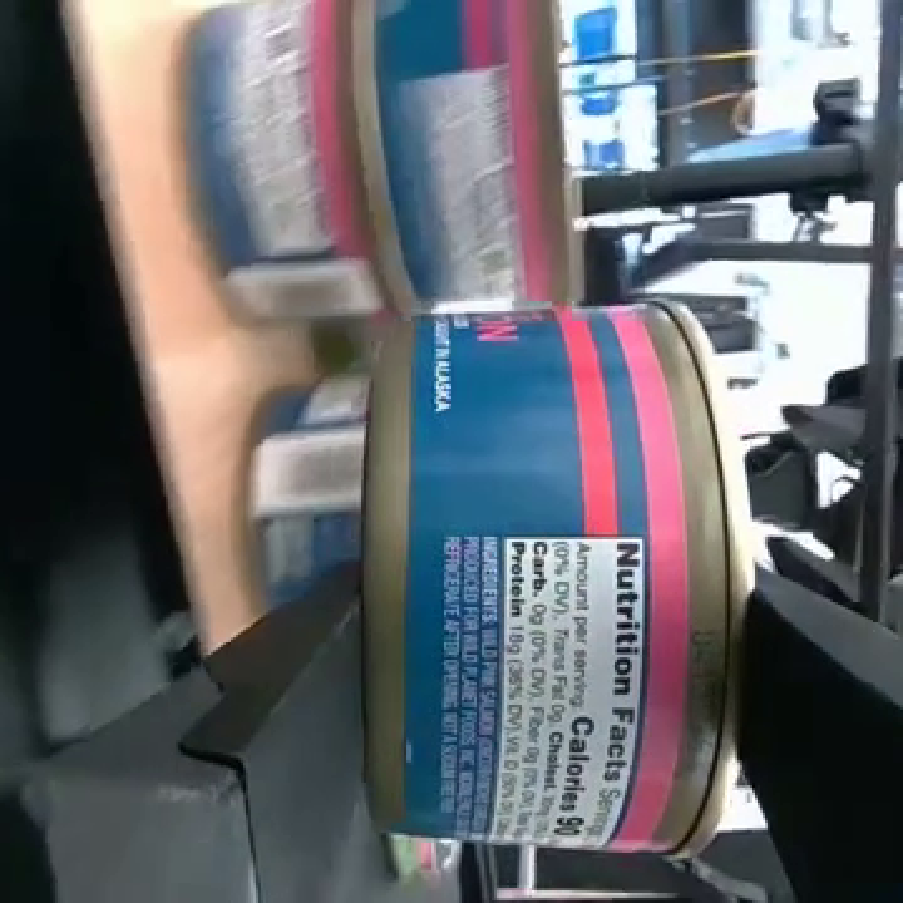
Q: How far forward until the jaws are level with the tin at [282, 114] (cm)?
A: 8.5 centimeters.
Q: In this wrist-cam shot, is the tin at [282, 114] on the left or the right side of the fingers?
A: Left.
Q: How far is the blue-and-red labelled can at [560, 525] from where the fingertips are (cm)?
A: 2.2 centimeters.
